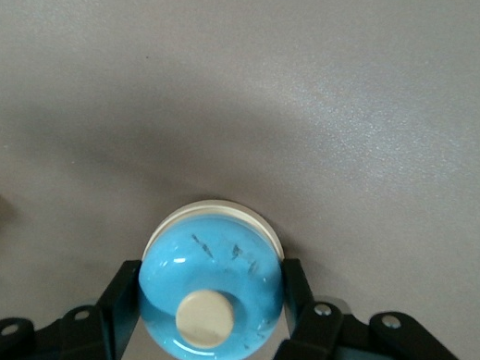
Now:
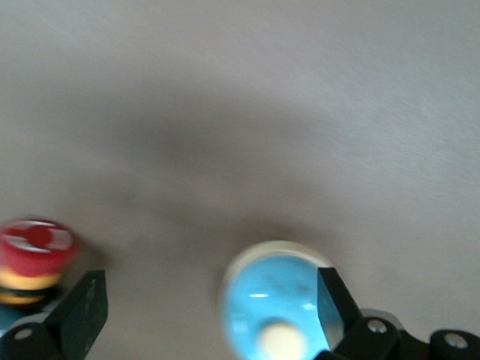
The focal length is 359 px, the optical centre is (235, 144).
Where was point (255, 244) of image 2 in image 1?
[194, 199]
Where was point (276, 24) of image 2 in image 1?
out of view
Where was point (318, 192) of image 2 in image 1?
[271, 137]
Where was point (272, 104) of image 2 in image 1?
[221, 29]
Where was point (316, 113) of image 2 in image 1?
[273, 42]
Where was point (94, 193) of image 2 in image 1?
[3, 131]
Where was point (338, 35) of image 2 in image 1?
out of view
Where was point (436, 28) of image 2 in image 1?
out of view
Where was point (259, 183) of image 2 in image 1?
[201, 124]
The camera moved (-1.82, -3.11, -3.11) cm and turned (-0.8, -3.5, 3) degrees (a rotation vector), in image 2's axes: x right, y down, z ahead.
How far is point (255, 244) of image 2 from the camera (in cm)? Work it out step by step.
In image 1: (194, 199)
Lens distortion: small
Corrected for the turn = (194, 199) rotated by (0.8, 3.5, -3) degrees = (219, 195)
Shift in y = 195 - 244 = -49 px
Pixels from centre = 195 - 144 = 51 px
Depth = (focal length * move down - pixels from centre * move ahead) / shift = (359 * (-3.11) - 51 * (-3.11)) / (-49) = (-1116.49 - (-158.61)) / (-49) = -957.88 / (-49) = 19.5 cm
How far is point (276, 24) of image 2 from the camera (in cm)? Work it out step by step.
In image 1: out of view, so can't triangulate
Depth ~ 18.2 cm
